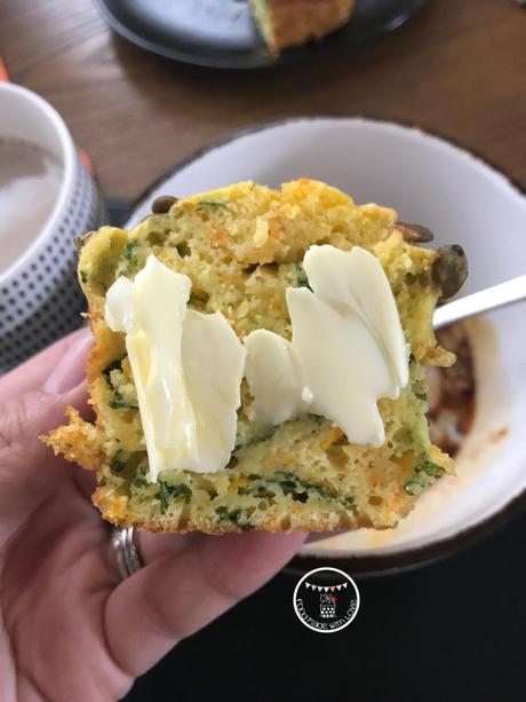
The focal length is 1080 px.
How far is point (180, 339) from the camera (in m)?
0.202
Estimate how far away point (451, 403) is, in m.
0.288
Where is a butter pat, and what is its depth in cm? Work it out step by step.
Position in the image: (178, 371)
Edge pixels: (149, 257), (208, 472)
Size in pixels = sqrt((208 - 149)**2 + (472 - 257)**2) = 223 px
Real size ~ 4.2 cm
Distance = focal length * real size / size in pixels = 1080 * 4.2 / 223 = 20.3 cm
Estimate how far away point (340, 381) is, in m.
0.203
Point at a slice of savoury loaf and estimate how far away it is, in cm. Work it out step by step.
Position in the image: (253, 296)
Edge pixels: (249, 526), (270, 189)
Size in pixels = sqrt((270 - 249)**2 + (526 - 189)**2) = 338 px
Real size ~ 6.6 cm
Distance = focal length * real size / size in pixels = 1080 * 6.6 / 338 = 21.1 cm
